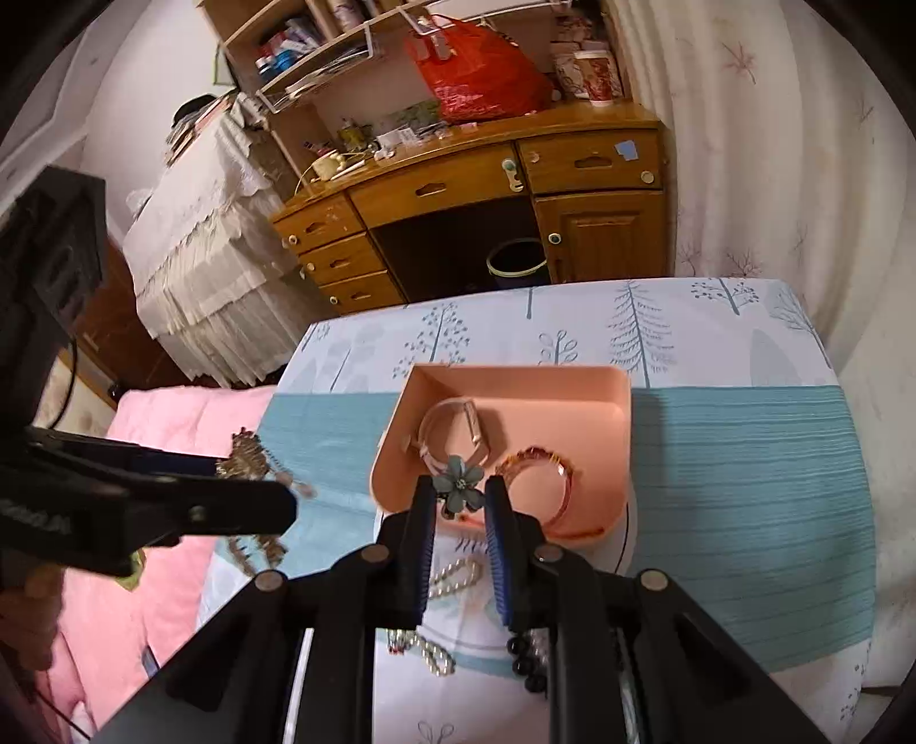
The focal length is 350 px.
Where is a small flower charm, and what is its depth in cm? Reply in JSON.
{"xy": [456, 484], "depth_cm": 13.1}
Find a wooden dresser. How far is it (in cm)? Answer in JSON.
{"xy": [408, 228], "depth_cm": 111.3}
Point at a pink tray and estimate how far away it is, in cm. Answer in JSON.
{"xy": [573, 411], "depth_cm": 27.2}
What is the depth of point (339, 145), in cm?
110.0
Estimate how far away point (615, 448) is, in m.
0.24
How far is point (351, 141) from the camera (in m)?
1.07
